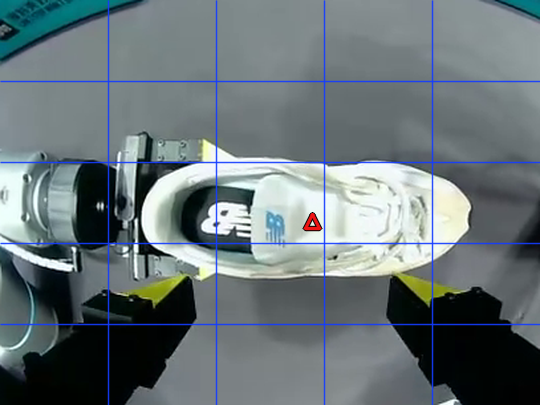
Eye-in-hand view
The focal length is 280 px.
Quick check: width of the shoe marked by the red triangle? approximately 8.1 cm
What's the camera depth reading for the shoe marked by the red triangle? approximately 20.1 cm
